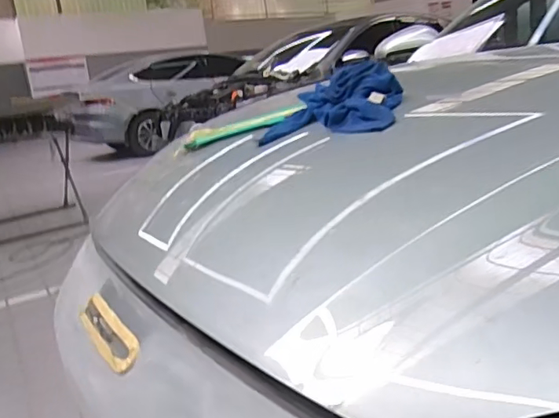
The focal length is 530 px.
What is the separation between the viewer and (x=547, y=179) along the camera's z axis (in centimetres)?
141.3

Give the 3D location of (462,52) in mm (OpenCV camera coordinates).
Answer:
(556, -474, 1640)

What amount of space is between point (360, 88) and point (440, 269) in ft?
3.010

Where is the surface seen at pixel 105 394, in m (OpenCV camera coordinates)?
(-0.203, 0.216, 0.617)

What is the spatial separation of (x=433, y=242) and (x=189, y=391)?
47.72 inches

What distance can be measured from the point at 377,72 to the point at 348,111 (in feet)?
0.289

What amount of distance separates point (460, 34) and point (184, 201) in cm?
103.4

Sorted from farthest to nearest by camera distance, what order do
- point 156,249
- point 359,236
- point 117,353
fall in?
point 359,236 > point 156,249 > point 117,353

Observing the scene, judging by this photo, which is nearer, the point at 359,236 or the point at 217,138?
the point at 217,138

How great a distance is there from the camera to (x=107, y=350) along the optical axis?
649mm

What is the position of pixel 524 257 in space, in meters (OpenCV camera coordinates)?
(0.671, 0.134, 1.485)

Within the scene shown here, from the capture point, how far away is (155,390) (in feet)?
1.809

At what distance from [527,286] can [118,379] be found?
1213 mm

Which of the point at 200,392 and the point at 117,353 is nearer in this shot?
the point at 200,392

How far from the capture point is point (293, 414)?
43.6cm

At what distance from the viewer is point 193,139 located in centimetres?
106.8

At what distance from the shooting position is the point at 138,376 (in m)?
0.587

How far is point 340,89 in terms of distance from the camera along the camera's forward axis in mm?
883

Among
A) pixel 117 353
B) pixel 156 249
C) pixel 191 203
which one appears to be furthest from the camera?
pixel 191 203

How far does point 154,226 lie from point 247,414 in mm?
1121

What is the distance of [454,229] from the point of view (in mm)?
1588

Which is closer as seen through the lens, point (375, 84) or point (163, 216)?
point (375, 84)

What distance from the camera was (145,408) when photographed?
1.796 ft
